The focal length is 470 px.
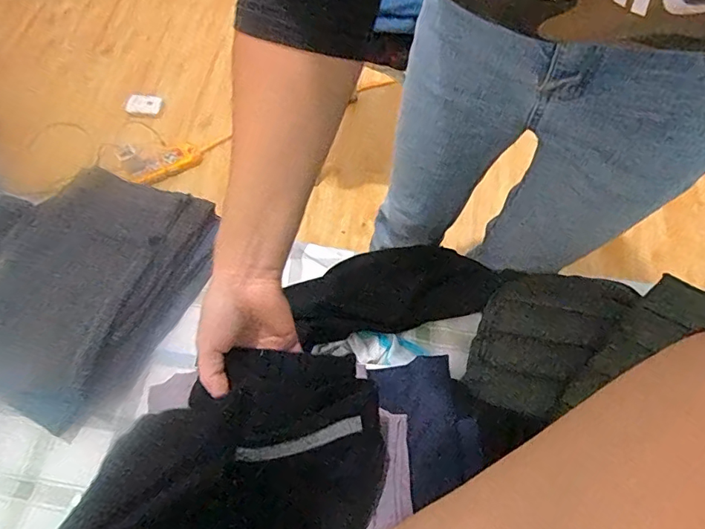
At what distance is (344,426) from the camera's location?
0.39 meters

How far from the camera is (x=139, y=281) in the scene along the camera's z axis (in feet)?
1.98

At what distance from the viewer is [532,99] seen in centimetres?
44.3

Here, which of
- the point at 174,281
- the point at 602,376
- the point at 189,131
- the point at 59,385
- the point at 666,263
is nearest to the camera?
the point at 602,376

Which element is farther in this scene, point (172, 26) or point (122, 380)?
point (172, 26)

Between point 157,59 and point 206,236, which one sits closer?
point 206,236

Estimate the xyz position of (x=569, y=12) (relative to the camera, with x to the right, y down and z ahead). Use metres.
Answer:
(0.097, -0.112, 0.205)

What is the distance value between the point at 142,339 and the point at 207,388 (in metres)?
0.29

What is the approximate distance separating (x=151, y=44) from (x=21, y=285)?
1163 millimetres

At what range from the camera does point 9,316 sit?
1.815 ft

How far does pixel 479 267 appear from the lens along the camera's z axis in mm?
651

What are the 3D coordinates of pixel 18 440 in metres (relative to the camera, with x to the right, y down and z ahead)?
(-0.409, 0.216, 0.604)

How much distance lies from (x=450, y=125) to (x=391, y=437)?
0.34m

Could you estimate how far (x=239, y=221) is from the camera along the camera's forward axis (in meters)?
0.35

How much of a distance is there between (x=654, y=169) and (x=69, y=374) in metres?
0.65

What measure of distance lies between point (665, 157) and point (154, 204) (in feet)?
1.98

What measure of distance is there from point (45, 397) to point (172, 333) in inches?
6.00

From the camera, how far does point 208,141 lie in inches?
57.60

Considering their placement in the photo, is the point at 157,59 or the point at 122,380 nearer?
the point at 122,380

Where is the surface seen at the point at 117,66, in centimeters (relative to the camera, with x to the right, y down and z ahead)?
(-71.5, -60.5, 148.9)

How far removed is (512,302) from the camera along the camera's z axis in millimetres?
572

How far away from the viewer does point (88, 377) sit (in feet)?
1.86

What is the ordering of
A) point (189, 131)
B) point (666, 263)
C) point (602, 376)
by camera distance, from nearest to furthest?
point (602, 376)
point (666, 263)
point (189, 131)
